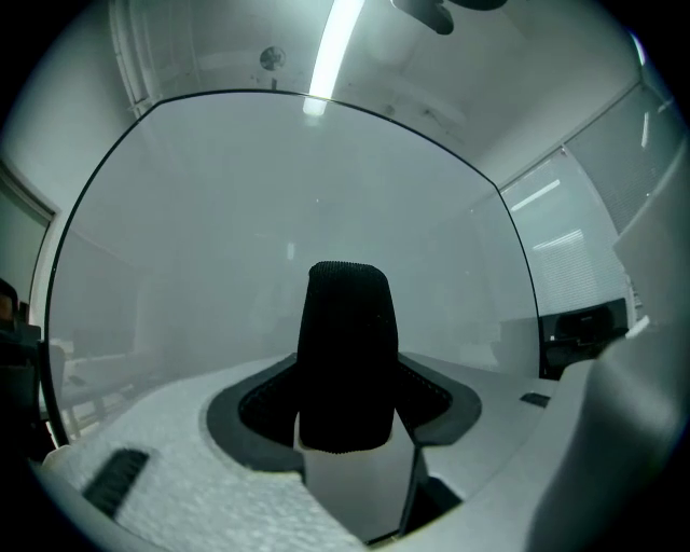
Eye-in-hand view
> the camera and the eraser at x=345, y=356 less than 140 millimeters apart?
Yes
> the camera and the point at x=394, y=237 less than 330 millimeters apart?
Yes
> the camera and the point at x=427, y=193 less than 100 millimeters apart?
No
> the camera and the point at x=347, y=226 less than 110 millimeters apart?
No
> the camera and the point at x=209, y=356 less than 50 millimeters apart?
No
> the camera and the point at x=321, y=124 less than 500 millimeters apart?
Yes
